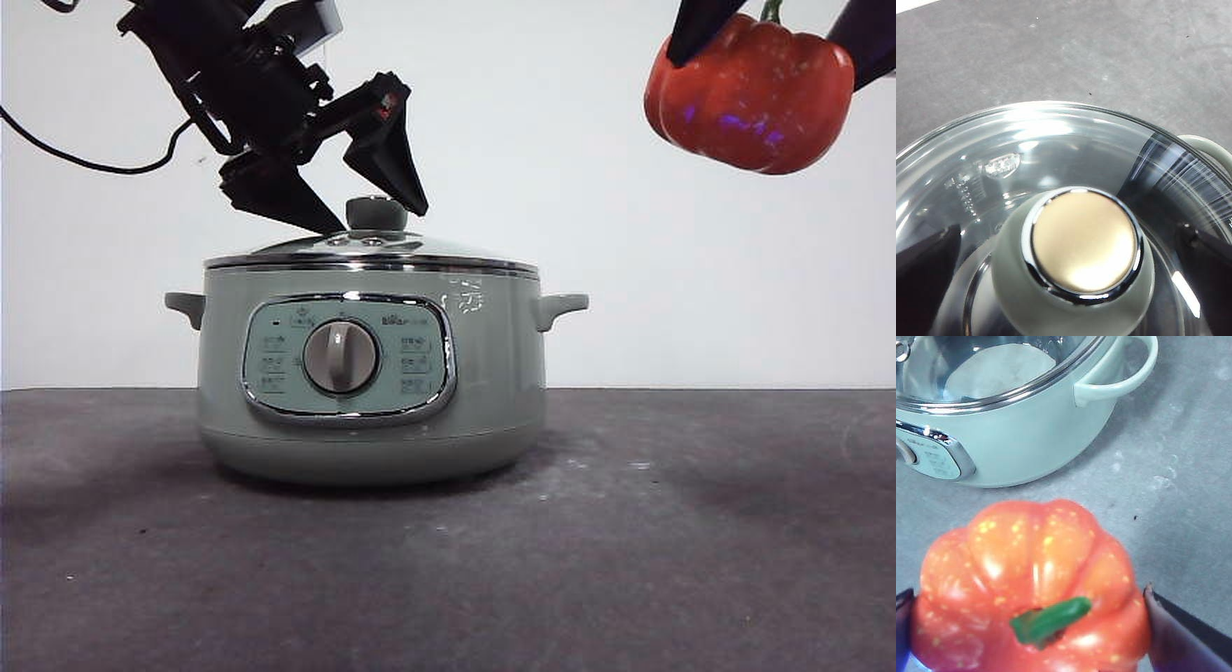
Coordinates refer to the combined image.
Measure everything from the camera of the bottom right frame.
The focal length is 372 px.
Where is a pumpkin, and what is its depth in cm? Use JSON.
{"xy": [1031, 612], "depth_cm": 9.7}
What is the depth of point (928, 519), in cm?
38.1
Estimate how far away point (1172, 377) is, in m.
0.397
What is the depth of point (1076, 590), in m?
0.100
